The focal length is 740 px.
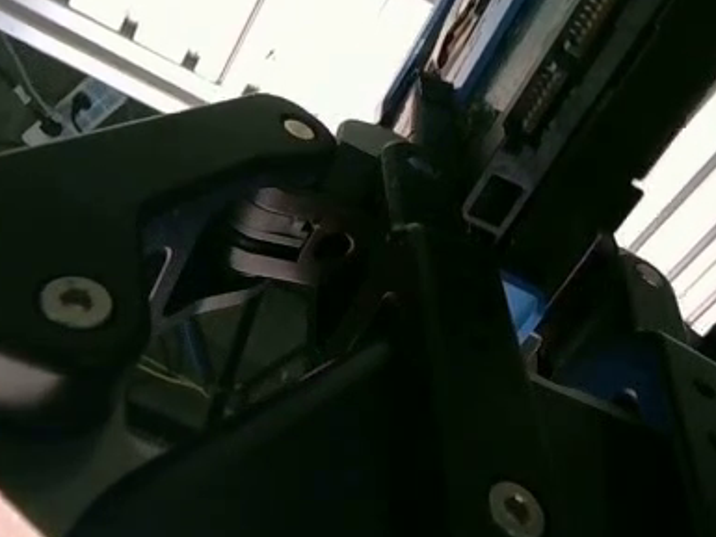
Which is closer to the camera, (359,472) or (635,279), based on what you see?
(359,472)

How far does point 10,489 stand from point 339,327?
0.166 ft

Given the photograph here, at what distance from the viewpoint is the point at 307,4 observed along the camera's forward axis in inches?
16.80

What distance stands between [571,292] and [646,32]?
48 millimetres

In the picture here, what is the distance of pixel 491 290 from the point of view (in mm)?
94

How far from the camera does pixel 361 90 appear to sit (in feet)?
1.50

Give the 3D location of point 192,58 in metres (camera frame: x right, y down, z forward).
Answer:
(-0.101, -0.130, 0.459)

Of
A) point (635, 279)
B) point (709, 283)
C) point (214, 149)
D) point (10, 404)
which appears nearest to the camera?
point (10, 404)

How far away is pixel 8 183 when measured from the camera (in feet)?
0.27

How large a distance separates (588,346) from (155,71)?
401 mm

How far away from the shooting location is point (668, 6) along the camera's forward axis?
4.01 inches

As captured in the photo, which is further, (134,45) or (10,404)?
(134,45)

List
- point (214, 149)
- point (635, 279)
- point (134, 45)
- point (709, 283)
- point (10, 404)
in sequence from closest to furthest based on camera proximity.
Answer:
point (10, 404)
point (214, 149)
point (635, 279)
point (134, 45)
point (709, 283)

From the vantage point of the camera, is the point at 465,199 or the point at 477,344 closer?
the point at 477,344

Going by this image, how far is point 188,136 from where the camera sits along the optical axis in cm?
10.2

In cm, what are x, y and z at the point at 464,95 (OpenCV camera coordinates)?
(2.2, -3.6, 15.1)

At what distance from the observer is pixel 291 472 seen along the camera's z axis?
7.2 centimetres

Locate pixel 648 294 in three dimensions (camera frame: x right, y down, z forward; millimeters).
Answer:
(48, 4, 119)

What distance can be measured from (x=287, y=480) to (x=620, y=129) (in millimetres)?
75

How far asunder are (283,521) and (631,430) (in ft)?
0.15

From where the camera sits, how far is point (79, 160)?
0.09 m

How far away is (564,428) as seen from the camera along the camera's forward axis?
8.8cm
